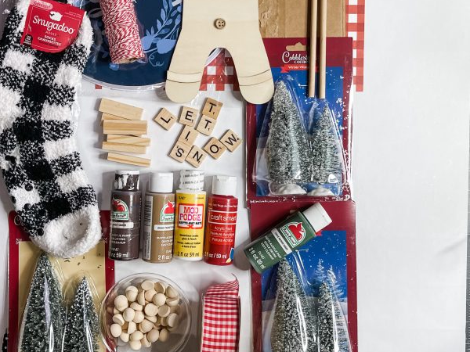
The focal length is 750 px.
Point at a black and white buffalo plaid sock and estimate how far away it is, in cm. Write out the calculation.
Position in the image: (41, 138)
Opposite edges: (19, 6), (62, 256)
Size in the image = sqrt((62 - 19)^2 + (256 - 6)^2) = 254 px
Real size ≈ 27.6 cm
Depth = focal length * real size / size in the image = 750 * 27.6 / 254 = 81.5 cm
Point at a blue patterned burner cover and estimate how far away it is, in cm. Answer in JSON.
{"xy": [146, 1], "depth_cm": 83.1}
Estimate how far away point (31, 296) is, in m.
0.82
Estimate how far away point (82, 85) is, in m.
0.84
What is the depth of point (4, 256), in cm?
85.8
